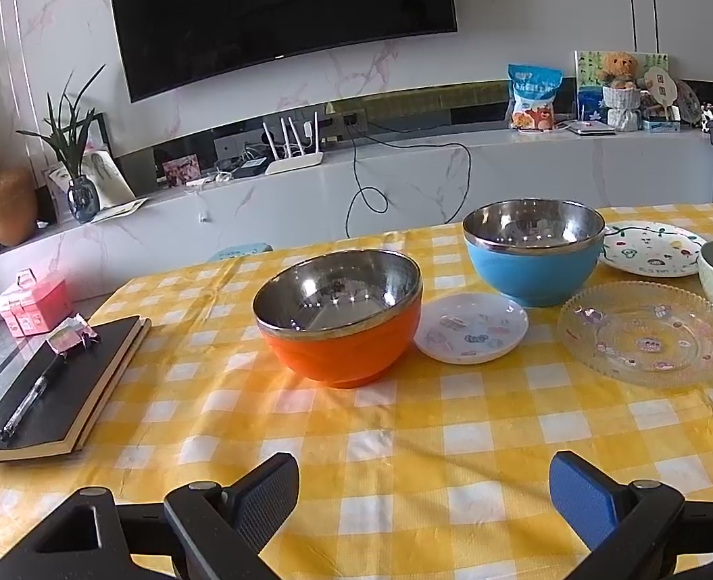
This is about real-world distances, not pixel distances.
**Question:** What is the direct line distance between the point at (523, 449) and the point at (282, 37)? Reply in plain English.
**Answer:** The point at (523, 449) and the point at (282, 37) are 162.5cm apart.

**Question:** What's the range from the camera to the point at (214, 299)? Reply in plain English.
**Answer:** The range from the camera to the point at (214, 299) is 56.4cm.

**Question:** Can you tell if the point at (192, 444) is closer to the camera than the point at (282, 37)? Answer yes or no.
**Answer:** yes

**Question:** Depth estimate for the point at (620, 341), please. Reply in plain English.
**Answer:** In this image, the depth of the point at (620, 341) is roughly 34.5cm.

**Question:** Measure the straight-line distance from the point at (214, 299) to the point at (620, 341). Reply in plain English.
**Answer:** The point at (214, 299) and the point at (620, 341) are 42.4cm apart.

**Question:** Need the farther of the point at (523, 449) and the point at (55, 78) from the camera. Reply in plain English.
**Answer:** Between the point at (55, 78) and the point at (523, 449), the one that lies farther from the camera is the point at (55, 78).

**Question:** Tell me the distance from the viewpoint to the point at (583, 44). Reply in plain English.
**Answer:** The estimated depth of the point at (583, 44) from the camera is 153.7cm.

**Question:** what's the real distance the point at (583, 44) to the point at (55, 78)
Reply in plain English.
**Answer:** A straight line from the point at (583, 44) to the point at (55, 78) would be 204.7cm long.

